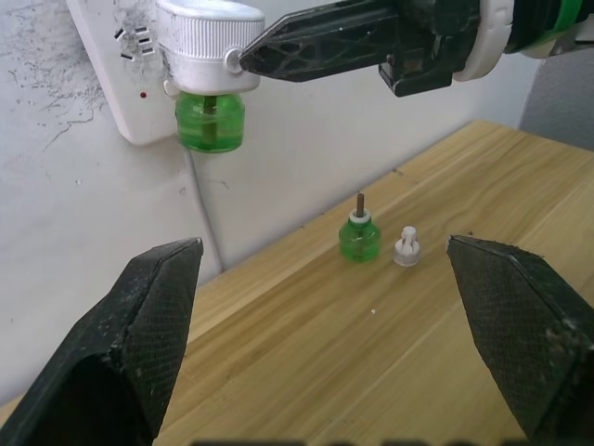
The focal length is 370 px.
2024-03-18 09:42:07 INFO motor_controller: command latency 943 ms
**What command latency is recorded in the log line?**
943 ms

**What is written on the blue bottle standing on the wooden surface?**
The bottle standing on the wooden surface is green rather than blue, and no writing is visible on it.

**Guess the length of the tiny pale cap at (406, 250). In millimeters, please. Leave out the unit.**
41

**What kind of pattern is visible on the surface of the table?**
The table displays a wood grain pattern with streaks of lighter and darker tones.

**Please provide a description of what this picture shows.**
A robotic gripper is holding a white device fitted with a green bottle near a wall-mounted socket, while another green bottle and a small white cap rest on a wooden surface below.

